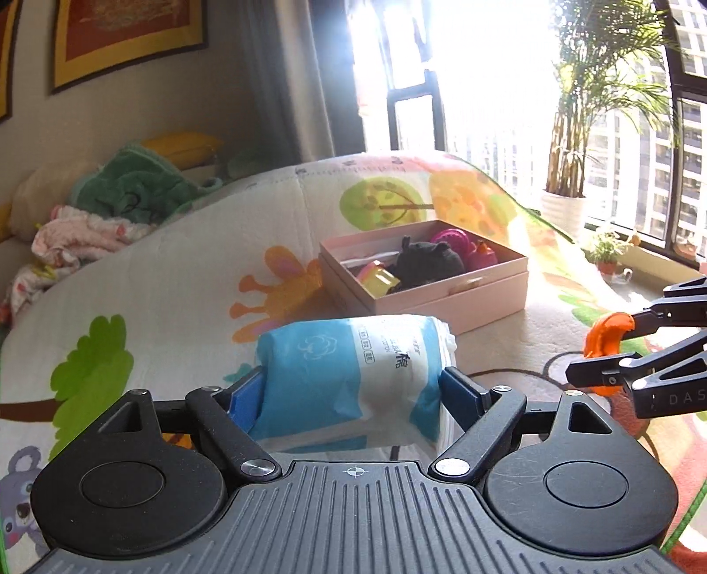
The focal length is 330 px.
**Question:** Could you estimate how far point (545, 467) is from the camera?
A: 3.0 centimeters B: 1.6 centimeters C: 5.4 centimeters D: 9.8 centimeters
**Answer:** C

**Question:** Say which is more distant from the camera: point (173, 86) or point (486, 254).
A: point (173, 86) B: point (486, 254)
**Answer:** A

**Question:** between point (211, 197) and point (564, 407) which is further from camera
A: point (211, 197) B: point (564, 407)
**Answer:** A

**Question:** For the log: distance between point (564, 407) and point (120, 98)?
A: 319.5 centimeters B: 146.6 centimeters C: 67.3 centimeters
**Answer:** B

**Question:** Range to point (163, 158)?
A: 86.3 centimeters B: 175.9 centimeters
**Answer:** A

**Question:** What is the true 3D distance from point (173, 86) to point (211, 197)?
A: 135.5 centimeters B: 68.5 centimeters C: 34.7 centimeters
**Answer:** B

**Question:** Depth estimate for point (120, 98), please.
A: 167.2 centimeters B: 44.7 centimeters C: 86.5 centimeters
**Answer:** C

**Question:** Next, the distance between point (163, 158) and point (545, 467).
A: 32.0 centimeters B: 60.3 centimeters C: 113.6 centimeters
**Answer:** C

